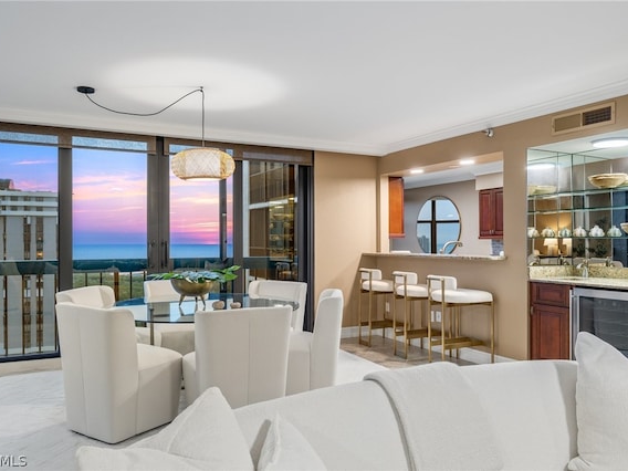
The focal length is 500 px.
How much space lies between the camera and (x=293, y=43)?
3.11 meters

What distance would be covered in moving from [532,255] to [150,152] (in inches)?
158

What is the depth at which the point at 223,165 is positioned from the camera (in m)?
4.07

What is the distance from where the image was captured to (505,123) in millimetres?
4950

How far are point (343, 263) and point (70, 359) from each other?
153 inches

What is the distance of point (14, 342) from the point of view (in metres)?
4.92

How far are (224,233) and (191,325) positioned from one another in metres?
1.66

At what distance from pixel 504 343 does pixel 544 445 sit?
3515 mm

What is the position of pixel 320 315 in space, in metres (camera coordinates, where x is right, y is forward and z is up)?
(0.04, 3.57, -0.57)

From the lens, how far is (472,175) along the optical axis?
28.6 ft

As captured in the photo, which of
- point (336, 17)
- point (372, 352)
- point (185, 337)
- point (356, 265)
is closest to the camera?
point (336, 17)

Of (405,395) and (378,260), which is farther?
(378,260)

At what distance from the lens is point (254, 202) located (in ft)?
19.9

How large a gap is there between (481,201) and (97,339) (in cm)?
674

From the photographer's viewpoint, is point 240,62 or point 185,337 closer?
point 240,62

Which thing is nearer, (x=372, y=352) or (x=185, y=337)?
(x=185, y=337)

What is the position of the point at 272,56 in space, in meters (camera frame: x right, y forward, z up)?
(-0.28, 3.33, 1.19)

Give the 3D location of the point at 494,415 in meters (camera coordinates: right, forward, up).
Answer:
(0.56, 1.58, -0.56)

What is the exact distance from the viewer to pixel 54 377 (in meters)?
4.49

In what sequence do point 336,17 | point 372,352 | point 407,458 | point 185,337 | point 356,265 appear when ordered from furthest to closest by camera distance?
point 356,265 > point 372,352 > point 185,337 > point 336,17 > point 407,458

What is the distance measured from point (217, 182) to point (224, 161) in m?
1.79

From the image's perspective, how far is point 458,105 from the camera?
4.60m

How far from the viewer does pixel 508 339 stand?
4.91 m
